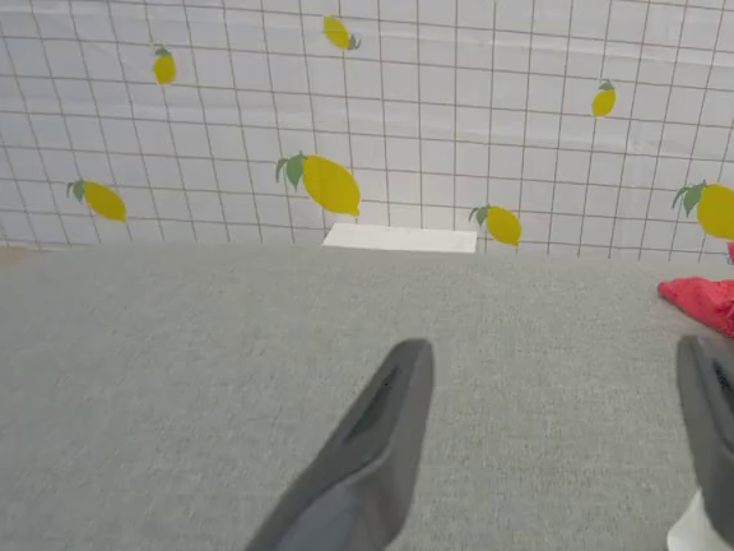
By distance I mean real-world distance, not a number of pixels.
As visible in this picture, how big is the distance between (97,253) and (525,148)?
0.580 meters

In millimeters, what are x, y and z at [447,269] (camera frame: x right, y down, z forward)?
(52, -4, 406)

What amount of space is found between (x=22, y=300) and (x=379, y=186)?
584 millimetres

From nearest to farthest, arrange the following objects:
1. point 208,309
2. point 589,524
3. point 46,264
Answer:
point 589,524 → point 208,309 → point 46,264

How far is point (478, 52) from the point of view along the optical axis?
0.818 m

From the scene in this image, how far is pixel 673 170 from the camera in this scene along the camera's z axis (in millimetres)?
828

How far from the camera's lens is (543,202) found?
89.7 centimetres

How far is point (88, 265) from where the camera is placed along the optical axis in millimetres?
449

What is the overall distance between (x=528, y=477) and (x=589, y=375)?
0.248ft

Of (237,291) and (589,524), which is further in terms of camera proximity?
(237,291)

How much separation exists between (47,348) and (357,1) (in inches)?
24.25

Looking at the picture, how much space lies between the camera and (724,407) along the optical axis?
0.078 metres

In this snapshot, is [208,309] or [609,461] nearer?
[609,461]

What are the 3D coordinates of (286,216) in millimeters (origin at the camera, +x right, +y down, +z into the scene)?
(-115, -88, 996)

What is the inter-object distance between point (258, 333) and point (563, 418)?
16.9 cm

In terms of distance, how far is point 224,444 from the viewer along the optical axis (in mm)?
277

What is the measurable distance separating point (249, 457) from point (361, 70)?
689mm

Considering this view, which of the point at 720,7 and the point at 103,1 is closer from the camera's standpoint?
the point at 720,7

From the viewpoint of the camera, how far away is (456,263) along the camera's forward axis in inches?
16.30

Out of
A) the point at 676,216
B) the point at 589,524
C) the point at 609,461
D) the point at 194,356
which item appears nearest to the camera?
the point at 589,524

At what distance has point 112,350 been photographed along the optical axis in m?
0.353

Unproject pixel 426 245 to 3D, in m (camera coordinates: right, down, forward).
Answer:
(0.086, -0.045, 0.919)

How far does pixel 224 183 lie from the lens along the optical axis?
0.987 meters
